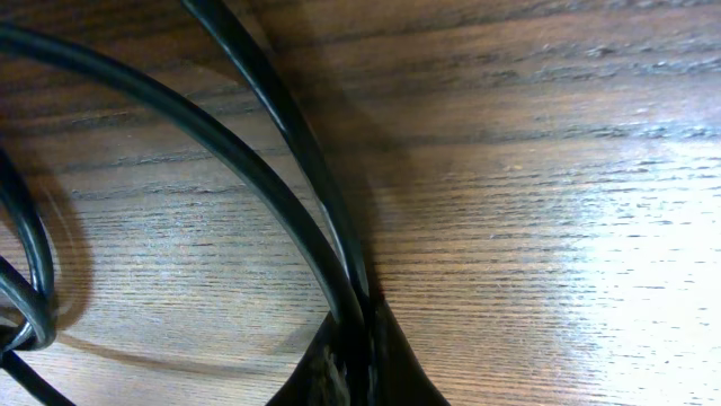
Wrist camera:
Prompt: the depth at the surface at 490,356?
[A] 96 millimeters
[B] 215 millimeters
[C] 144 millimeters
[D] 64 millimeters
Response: [A] 96 millimeters

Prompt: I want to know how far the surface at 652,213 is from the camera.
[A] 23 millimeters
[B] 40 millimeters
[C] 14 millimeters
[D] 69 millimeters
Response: [D] 69 millimeters

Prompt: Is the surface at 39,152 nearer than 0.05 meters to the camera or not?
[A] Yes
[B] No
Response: [B] No

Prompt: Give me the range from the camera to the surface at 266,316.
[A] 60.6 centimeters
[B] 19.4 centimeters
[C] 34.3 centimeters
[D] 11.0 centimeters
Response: [D] 11.0 centimeters

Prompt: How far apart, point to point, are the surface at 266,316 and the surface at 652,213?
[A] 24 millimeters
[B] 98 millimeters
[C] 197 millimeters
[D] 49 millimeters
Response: [B] 98 millimeters

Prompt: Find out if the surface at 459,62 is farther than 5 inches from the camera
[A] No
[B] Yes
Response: [A] No

